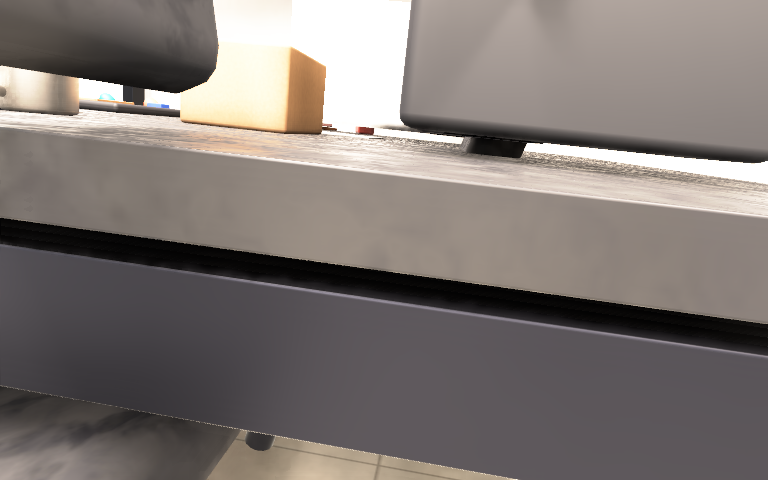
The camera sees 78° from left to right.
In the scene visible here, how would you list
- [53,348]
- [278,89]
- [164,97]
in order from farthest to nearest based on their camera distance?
1. [164,97]
2. [278,89]
3. [53,348]

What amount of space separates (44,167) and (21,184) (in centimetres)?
1.8

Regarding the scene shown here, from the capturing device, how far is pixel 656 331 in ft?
0.783

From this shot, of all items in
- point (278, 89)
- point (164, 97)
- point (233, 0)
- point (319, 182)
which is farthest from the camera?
point (164, 97)

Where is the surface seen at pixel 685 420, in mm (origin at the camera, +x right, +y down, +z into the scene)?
(148, 89, 233)

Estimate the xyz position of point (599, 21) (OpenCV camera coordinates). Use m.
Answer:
(0.209, -0.212, 0.460)

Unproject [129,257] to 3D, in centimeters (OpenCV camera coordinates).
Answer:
(-14.3, 1.0, 26.7)

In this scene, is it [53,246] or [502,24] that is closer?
[53,246]

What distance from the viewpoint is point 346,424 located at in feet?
0.851

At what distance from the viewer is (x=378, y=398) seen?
9.98 inches

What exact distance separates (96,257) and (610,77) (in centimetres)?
46.7

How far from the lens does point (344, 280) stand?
0.266 m

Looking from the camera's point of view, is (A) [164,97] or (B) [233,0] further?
(A) [164,97]

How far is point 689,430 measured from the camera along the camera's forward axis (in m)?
0.234

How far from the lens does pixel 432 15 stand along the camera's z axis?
47.9 cm

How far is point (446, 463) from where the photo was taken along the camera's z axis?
0.840 ft

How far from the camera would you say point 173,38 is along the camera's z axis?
0.341 meters

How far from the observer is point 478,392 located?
0.245 meters

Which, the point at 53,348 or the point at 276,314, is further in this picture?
the point at 53,348

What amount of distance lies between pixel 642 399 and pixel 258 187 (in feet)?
0.713

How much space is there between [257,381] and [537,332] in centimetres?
15.1

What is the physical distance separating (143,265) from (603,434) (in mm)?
256

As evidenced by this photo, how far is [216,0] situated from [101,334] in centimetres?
205.3
